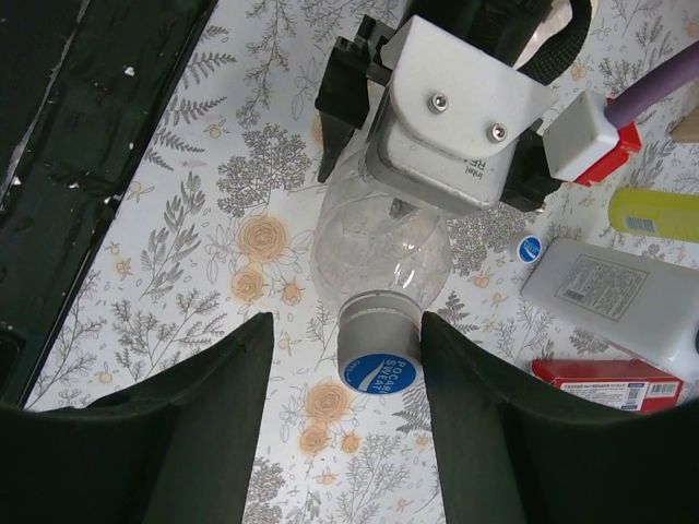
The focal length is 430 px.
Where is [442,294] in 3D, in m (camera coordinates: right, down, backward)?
(0.091, 0.027, -0.420)

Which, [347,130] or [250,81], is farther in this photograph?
[250,81]

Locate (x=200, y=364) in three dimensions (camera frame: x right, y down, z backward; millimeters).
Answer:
(-34, 22, -96)

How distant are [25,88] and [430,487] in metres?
0.517

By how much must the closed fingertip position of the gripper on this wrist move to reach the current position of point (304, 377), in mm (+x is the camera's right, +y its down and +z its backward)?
(-41, 84, -251)

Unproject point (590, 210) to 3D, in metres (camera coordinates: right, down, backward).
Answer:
(0.252, -0.059, -0.446)

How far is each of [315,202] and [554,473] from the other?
0.325m

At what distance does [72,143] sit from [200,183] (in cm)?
9.1

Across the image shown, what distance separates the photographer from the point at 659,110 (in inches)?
17.33

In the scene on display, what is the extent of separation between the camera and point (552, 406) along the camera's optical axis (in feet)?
0.229

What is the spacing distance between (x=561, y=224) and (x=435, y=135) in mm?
374

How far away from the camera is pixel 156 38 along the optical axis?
12.06 inches

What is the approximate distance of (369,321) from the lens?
0.143 metres

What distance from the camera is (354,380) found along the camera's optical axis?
5.73 inches

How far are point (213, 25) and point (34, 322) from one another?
264 mm

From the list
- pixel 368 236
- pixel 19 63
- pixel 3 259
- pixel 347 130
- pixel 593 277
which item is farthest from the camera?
pixel 593 277

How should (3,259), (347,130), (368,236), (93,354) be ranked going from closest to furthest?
(368,236) → (347,130) → (3,259) → (93,354)

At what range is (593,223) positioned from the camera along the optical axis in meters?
0.451

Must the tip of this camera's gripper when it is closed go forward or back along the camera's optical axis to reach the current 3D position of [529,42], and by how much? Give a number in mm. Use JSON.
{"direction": "forward", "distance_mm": 47}

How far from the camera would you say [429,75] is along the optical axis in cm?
12.0

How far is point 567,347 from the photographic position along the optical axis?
0.483 meters

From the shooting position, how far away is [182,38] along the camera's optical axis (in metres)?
0.311

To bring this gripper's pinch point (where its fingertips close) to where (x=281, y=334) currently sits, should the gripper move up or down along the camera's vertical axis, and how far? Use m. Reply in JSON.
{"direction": "down", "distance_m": 0.041}

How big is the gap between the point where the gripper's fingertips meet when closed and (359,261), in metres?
0.027

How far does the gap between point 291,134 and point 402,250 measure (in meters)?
0.220

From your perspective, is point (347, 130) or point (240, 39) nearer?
point (347, 130)

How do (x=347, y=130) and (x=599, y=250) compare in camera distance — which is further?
(x=599, y=250)
